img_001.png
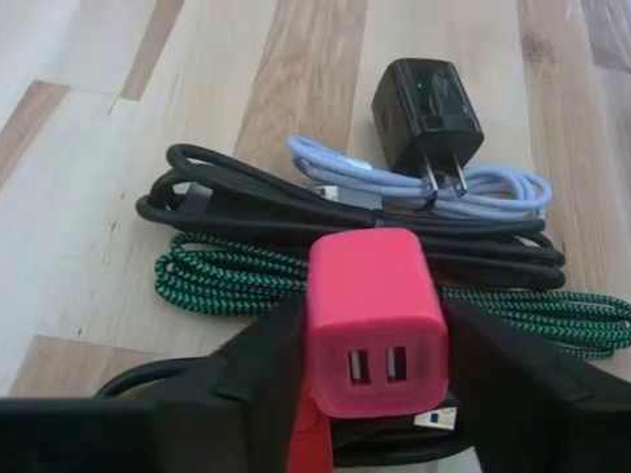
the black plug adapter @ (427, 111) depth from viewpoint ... 0.16 m
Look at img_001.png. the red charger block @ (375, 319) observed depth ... 0.09 m
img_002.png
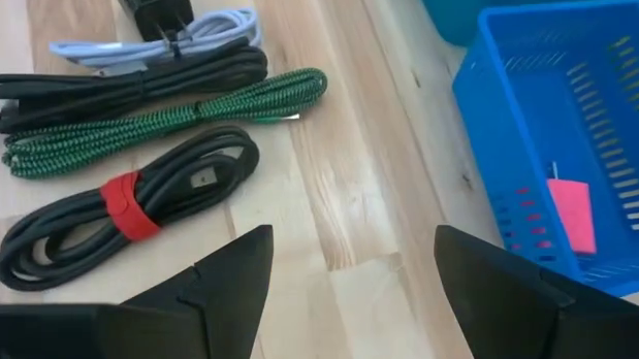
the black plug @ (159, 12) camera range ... 0.18 m
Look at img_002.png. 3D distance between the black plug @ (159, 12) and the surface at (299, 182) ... 0.12 m
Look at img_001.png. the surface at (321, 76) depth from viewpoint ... 0.20 m
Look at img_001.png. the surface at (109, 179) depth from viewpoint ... 0.17 m
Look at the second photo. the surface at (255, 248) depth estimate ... 0.09 m
